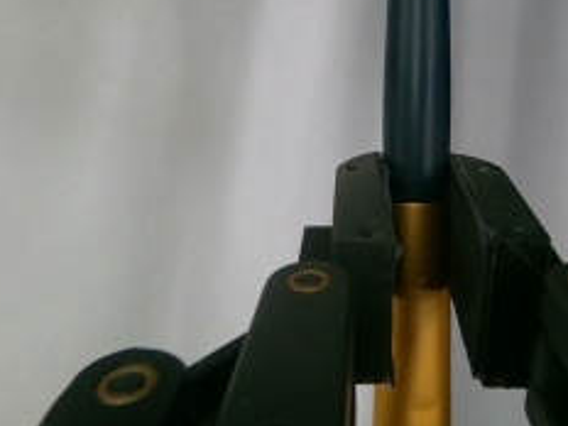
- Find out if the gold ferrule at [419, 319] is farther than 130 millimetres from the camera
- No
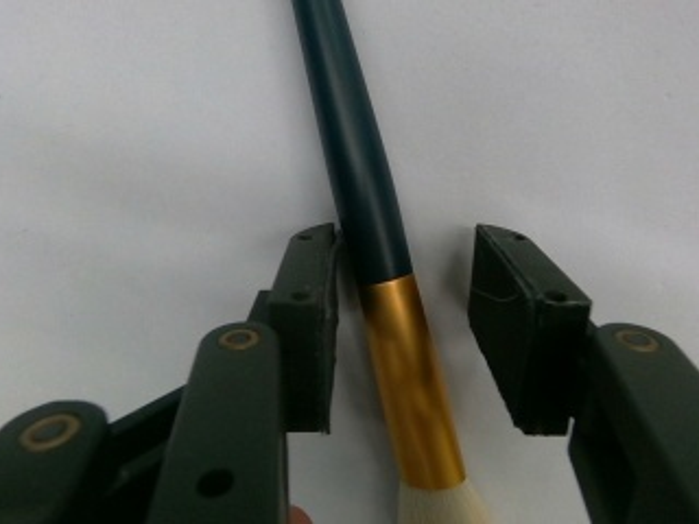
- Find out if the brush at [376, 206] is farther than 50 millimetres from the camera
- Yes
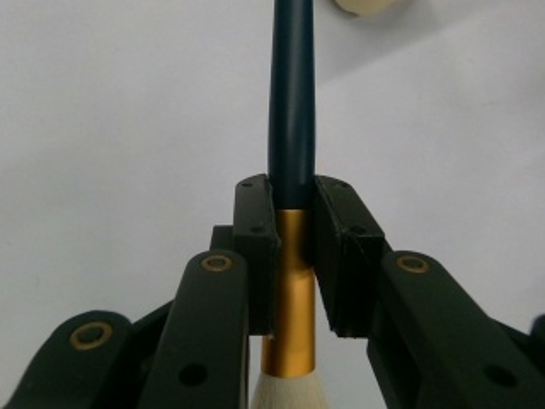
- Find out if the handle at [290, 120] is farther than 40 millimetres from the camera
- Yes
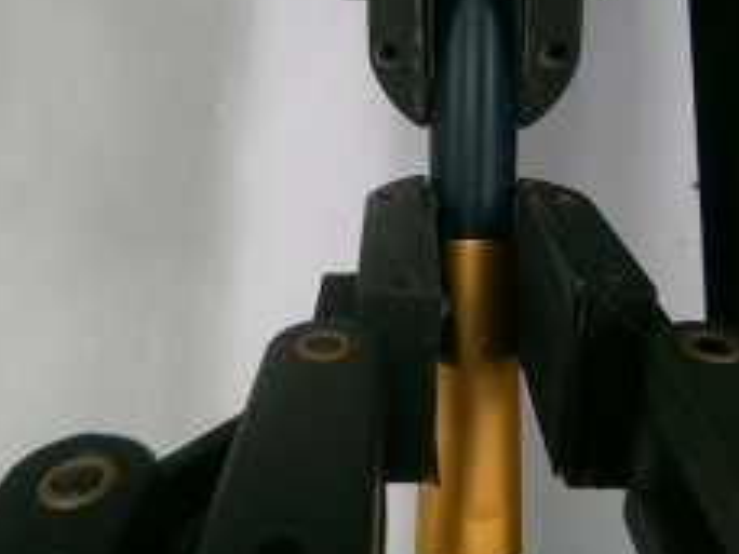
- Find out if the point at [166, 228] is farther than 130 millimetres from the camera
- Yes
